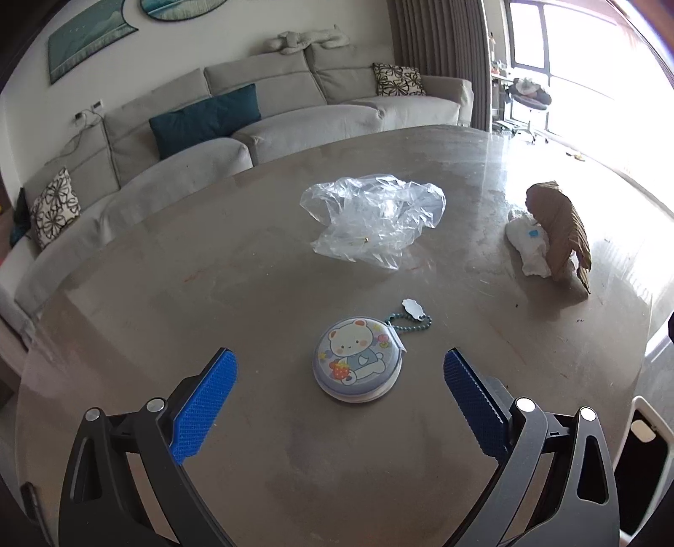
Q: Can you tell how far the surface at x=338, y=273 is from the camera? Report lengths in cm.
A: 22.8cm
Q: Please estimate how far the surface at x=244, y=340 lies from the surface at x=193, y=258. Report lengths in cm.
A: 15.5cm
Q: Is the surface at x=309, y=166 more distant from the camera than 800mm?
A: no
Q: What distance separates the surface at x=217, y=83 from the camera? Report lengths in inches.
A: 46.0in
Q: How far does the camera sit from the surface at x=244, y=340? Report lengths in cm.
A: 18.8cm
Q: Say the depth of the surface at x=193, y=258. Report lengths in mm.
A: 279mm
